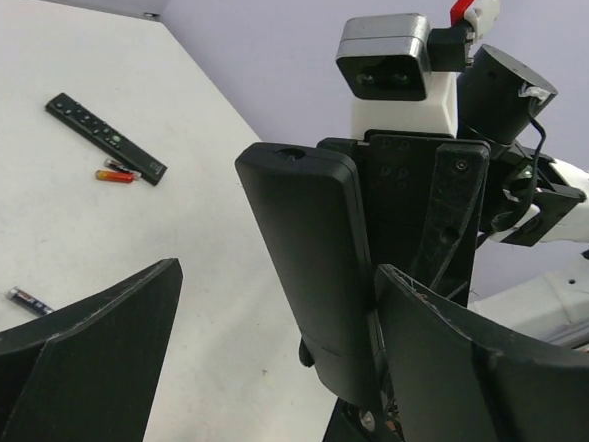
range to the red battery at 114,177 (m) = 0.455
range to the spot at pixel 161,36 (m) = 0.769
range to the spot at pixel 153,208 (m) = 0.483
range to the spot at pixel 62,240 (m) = 0.371
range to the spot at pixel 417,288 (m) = 0.114
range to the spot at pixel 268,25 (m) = 0.770
